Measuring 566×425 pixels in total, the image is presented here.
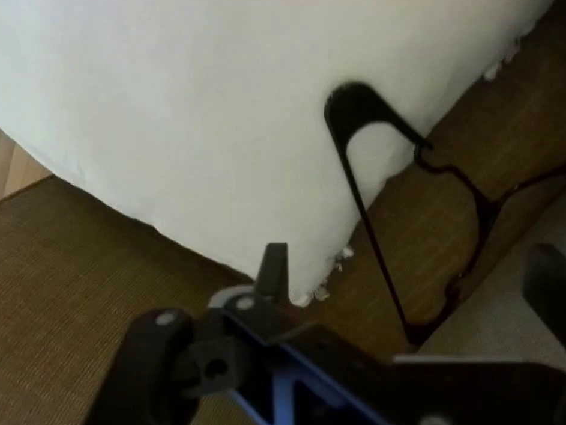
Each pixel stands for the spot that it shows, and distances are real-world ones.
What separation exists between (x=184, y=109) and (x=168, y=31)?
5.9 cm

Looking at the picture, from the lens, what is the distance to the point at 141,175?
43.0cm

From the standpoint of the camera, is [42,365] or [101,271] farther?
[101,271]

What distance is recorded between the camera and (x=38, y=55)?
403mm

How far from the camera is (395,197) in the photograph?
1.605 ft

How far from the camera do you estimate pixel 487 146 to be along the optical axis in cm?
44.5

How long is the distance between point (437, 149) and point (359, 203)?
5.17 inches

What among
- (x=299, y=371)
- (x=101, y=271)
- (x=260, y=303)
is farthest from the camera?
(x=101, y=271)

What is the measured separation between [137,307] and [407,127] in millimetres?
391

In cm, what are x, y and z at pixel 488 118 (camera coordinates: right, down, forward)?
(21.0, -9.6, 43.3)

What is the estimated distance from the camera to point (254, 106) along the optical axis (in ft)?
1.160

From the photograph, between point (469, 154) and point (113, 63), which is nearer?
point (113, 63)

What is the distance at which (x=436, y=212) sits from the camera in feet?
1.623

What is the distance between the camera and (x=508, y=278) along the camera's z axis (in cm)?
46.0

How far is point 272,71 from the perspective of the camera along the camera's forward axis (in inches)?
13.26

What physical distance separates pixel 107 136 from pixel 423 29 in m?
0.288

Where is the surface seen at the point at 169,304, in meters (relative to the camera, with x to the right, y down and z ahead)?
(-0.144, 0.118, 0.579)
